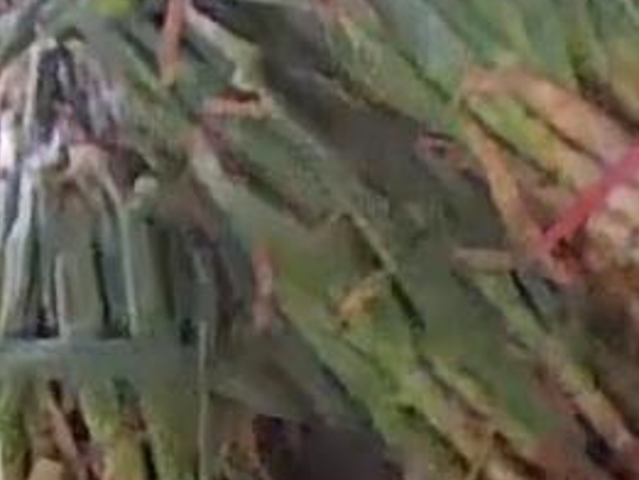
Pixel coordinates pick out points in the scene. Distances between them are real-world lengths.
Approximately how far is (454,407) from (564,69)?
0.902 ft

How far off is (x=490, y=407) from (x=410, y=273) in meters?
0.12

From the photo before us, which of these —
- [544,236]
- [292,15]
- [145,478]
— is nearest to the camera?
[145,478]

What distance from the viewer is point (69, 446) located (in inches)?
37.64

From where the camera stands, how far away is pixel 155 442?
0.94 metres

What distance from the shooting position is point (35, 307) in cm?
105.7

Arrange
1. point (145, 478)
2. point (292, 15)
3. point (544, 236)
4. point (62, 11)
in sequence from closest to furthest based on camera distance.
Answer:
point (145, 478), point (544, 236), point (292, 15), point (62, 11)

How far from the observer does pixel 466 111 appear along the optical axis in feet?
3.57

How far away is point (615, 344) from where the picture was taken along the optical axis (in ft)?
3.25

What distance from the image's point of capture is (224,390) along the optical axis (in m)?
1.00

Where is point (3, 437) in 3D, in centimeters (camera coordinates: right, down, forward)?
(-21.2, 13.2, 98.9)

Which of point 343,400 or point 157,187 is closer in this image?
point 343,400

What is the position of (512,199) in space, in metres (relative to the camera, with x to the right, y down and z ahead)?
(0.139, -0.029, 1.049)

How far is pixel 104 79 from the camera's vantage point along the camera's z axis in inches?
48.73

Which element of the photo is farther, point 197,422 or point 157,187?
point 157,187

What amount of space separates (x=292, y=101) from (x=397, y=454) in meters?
0.31

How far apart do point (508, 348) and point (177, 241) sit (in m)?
0.26

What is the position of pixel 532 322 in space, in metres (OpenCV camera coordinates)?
(0.146, 0.056, 1.003)

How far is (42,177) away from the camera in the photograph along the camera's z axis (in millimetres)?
1132

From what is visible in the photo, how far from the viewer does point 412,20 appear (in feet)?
3.56

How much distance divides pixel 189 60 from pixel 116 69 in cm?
8.0

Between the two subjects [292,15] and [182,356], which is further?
[292,15]

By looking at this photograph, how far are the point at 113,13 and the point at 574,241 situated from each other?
458 millimetres
